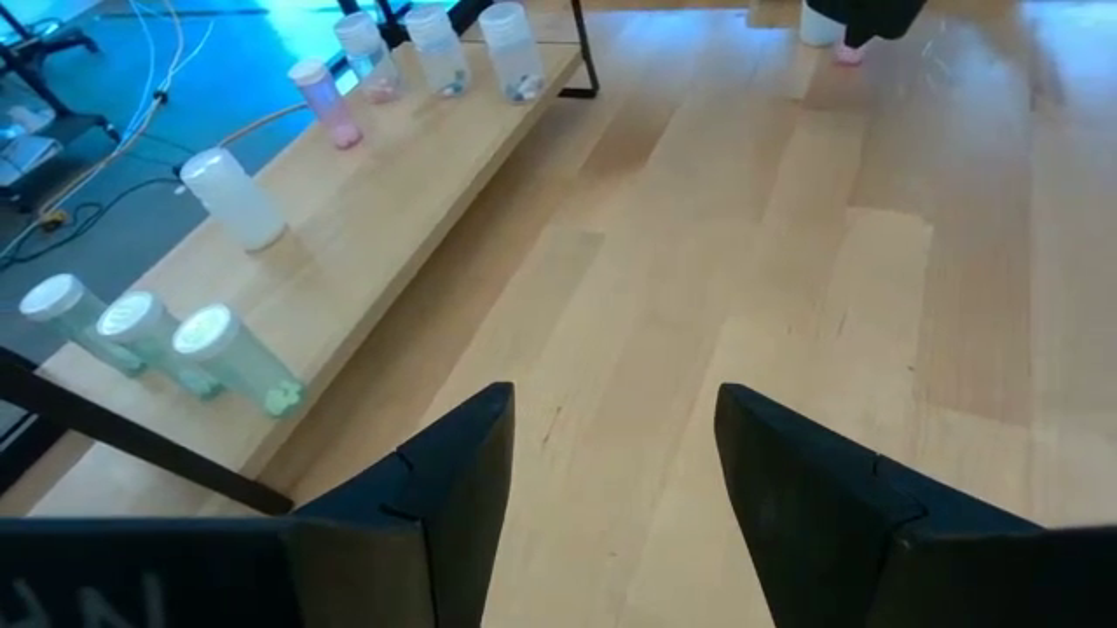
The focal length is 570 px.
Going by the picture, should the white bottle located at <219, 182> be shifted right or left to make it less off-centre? Right.
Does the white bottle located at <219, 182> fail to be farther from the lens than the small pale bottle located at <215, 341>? No.
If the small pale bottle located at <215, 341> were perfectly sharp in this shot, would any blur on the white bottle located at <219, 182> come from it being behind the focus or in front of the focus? Behind the focus.
